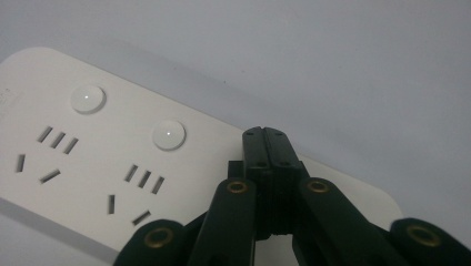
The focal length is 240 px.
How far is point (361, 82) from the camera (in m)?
0.169
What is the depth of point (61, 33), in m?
0.156
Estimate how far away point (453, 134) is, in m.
0.163
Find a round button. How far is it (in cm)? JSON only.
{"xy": [169, 135], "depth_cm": 10.8}
